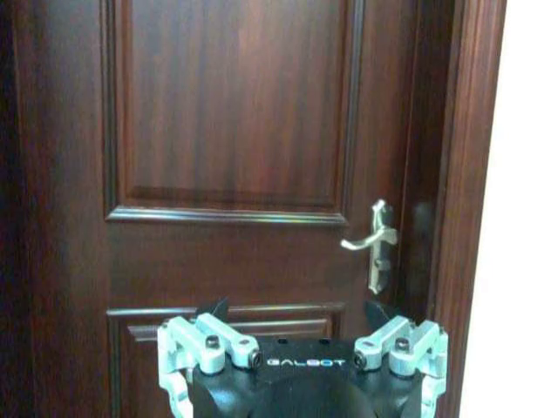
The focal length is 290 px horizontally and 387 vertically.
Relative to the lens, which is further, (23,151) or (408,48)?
(408,48)

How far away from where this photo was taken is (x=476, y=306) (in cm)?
53.5

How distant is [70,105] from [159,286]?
10.18 inches

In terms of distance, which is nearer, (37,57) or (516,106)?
(37,57)

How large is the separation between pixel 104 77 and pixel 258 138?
0.26 m

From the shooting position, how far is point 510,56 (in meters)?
0.49

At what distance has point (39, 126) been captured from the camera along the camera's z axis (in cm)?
43.9

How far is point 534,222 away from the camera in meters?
0.54

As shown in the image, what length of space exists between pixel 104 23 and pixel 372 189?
1.664ft

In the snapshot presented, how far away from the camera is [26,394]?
44.9cm

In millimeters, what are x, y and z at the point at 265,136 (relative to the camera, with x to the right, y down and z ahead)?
(-33, -102, 516)

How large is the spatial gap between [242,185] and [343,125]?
0.678 ft

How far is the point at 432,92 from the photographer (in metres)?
0.50

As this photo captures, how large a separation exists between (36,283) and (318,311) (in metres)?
0.49

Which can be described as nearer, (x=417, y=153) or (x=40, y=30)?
(x=40, y=30)

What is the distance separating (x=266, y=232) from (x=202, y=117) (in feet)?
0.62

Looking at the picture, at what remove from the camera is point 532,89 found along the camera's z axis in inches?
20.00

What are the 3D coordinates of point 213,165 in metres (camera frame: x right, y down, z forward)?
(-0.125, -0.060, 0.504)

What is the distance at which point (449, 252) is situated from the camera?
1.615ft

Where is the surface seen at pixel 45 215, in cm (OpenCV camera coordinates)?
(-38.1, 0.5, 45.5)

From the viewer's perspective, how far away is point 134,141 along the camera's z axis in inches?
18.64
